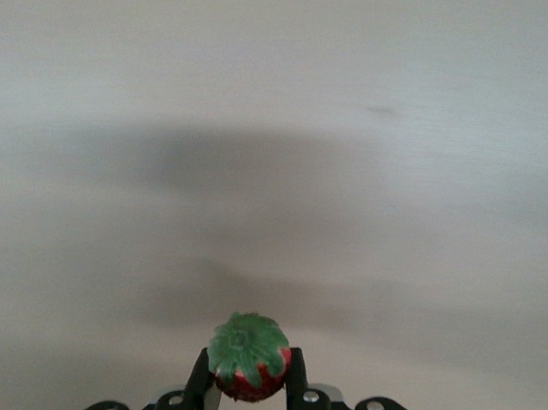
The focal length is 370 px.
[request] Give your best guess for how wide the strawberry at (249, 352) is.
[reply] 1.2in
